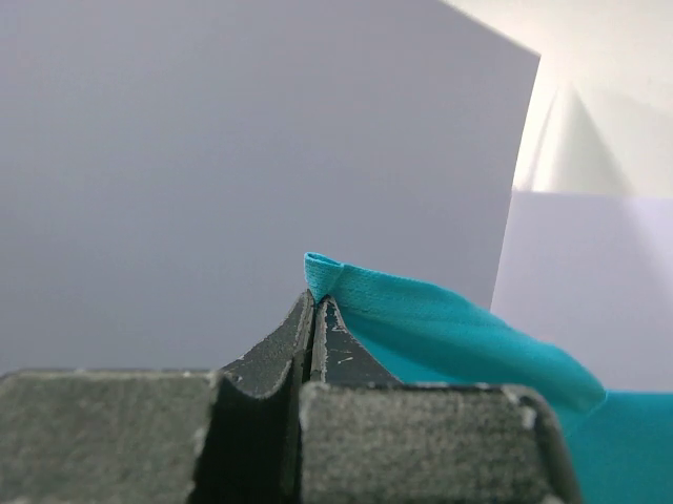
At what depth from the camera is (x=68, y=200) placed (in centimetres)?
55.9

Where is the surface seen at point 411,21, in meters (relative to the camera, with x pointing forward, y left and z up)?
(0.765, -0.144, 0.438)

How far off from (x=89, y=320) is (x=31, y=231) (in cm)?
14.8

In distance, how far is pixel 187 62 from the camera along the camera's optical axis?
0.595 metres

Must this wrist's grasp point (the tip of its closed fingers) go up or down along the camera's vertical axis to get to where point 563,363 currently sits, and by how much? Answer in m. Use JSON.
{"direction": "down", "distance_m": 0.030}

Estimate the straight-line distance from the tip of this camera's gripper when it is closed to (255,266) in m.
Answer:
0.577

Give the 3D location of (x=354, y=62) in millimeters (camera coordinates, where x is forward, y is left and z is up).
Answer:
(726, -35, 341)

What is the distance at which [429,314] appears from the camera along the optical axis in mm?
162

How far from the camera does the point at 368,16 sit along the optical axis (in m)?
0.721

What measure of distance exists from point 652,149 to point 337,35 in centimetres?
65.8

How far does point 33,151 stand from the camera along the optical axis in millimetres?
529

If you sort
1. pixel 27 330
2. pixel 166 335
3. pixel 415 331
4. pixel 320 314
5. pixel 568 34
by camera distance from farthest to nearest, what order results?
pixel 568 34, pixel 166 335, pixel 27 330, pixel 415 331, pixel 320 314

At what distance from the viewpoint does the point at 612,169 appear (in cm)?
86.3

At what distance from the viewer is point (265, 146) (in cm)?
67.7

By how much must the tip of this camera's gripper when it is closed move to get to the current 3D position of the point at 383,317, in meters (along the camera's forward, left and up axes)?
(0.011, -0.025, -0.007)

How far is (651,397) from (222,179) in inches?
23.46

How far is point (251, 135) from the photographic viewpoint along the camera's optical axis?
662mm

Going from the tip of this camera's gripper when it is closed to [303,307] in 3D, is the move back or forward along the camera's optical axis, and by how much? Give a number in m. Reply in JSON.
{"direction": "back", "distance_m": 0.022}

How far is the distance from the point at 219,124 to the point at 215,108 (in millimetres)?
24

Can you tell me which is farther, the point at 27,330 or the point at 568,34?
the point at 568,34

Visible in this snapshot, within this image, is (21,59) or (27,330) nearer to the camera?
(21,59)

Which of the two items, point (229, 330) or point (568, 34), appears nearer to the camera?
point (229, 330)

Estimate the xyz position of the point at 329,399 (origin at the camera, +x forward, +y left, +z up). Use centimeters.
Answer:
(3.2, 0.0, -1.1)

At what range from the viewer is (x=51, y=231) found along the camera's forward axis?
0.557 m

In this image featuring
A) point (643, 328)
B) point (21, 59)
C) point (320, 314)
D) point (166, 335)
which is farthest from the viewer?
point (643, 328)

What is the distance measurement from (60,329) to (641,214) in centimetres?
102.6

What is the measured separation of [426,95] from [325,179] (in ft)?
0.912
